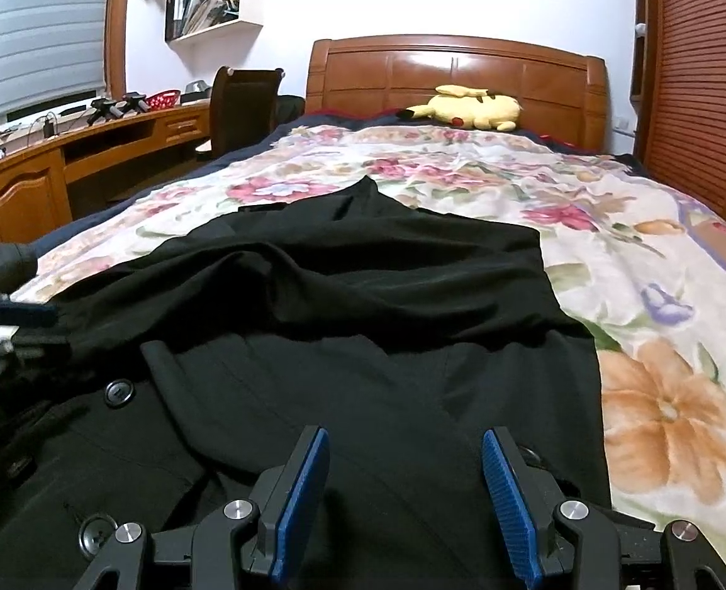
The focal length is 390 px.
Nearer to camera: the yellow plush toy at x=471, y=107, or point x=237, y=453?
point x=237, y=453
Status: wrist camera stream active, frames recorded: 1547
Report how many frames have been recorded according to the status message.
The status message says 1547 frames have been recorded.
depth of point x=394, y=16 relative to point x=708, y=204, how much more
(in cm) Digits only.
82.4
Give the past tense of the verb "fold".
The past tense of "fold" is "folded".
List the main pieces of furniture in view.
Bed, desk, chair, wall shelf
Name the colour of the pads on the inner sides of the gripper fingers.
The pads on the gripper fingers are blue.
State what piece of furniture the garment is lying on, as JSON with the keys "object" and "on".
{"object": "garment", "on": "bed"}
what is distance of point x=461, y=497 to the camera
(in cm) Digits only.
13.3
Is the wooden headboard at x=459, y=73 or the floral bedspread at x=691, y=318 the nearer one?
floral bedspread
